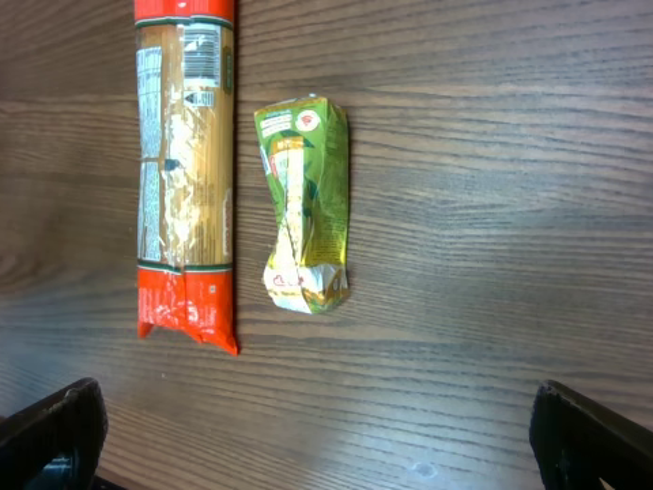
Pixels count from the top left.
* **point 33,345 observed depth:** 45.5 centimeters
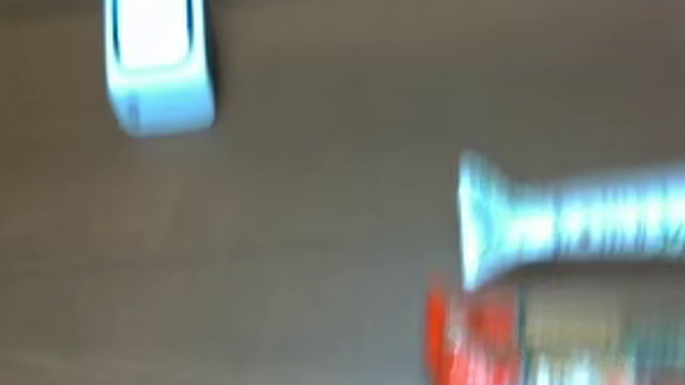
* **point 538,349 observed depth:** 50.5 centimeters
